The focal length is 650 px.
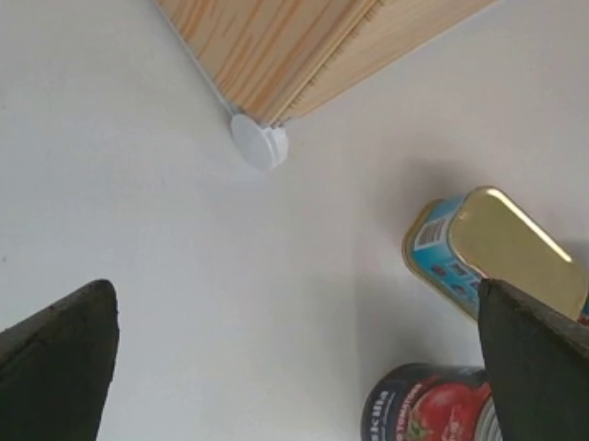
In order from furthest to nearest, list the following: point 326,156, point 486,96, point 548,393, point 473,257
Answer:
1. point 486,96
2. point 326,156
3. point 473,257
4. point 548,393

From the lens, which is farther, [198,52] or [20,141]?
[198,52]

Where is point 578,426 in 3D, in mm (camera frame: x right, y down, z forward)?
(42, 31, 94)

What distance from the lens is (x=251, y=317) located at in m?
0.35

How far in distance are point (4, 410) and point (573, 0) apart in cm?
50.3

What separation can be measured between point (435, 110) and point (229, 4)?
17.4 centimetres

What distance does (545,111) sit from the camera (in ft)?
1.49

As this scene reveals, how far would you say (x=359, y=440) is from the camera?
362mm

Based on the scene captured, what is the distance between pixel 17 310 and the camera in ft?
1.04

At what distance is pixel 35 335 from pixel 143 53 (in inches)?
11.02

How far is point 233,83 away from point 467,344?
0.21 metres

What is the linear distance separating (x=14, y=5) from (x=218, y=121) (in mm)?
123

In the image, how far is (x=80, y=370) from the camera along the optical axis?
12.6 cm

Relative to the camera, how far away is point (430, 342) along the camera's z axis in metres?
0.39

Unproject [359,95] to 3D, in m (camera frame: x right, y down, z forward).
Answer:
(0.041, -0.078, 0.404)

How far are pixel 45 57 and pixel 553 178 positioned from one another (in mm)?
333

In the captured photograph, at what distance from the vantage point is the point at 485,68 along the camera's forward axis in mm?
442

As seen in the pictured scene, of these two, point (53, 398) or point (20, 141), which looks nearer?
point (53, 398)

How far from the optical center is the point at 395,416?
1.072 feet

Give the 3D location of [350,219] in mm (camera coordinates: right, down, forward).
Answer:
(34, -1, 386)

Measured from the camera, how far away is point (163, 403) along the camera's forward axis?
33.1cm

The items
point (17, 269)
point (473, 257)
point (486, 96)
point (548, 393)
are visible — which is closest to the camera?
point (548, 393)

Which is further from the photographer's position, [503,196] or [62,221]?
[503,196]
